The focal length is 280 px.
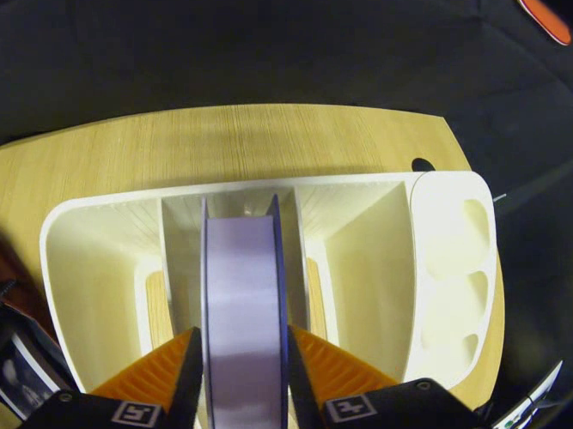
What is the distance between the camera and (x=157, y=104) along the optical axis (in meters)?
0.336

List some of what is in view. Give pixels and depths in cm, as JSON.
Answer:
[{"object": "bookshelf", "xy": [93, 265], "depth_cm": 18.9}]

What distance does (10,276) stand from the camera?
203mm

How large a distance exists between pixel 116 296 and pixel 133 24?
0.301 meters

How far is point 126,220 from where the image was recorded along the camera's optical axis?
0.158 m

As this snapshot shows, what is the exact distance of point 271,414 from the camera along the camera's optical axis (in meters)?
0.080

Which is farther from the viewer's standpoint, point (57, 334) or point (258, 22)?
point (258, 22)

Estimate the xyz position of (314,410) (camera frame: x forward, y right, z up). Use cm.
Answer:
(6.9, 1.4, -7.3)

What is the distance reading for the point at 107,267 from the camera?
8.58 inches

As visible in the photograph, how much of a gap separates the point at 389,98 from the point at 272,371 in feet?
1.485

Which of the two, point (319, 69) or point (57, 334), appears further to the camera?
point (319, 69)

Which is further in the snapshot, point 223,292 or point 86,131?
point 86,131

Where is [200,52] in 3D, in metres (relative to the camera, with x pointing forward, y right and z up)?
(0.222, -0.076, 0.186)

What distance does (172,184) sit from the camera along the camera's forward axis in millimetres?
336

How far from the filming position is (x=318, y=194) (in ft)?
0.574

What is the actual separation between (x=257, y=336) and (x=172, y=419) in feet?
0.151

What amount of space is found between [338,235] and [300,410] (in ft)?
0.731

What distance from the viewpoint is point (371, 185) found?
17.7 cm
